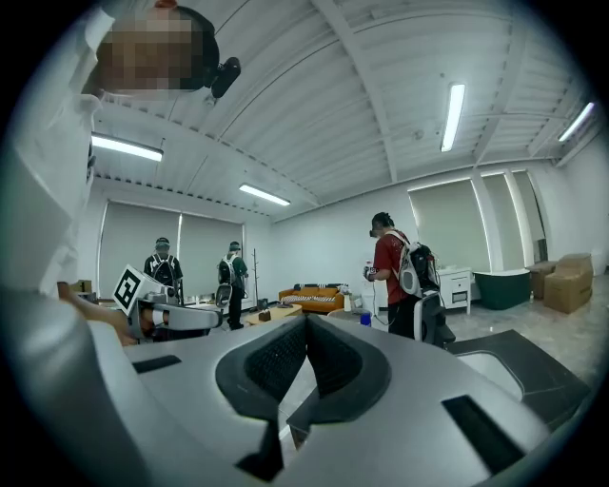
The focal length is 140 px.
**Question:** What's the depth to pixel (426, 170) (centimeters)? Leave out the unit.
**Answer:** 224

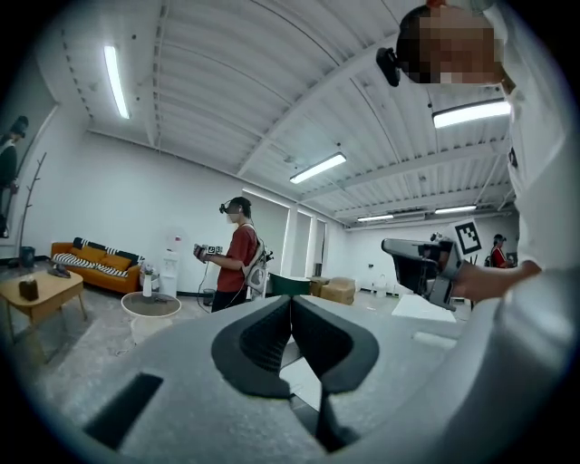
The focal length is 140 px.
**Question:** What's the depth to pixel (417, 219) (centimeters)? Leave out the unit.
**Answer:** 344

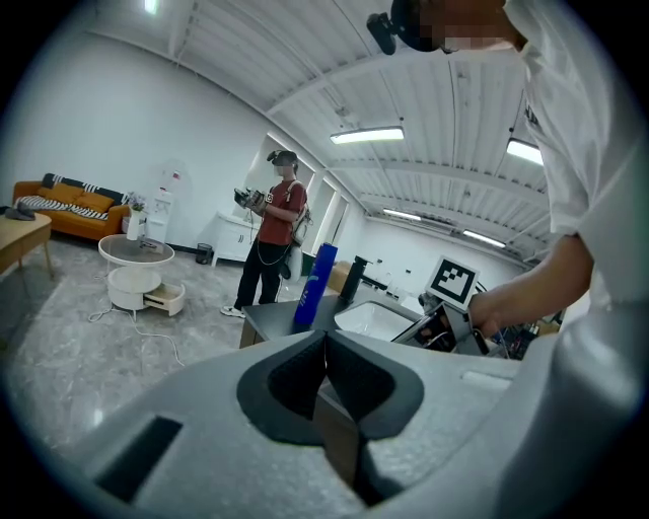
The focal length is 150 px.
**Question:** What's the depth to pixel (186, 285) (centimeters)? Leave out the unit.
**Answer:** 132

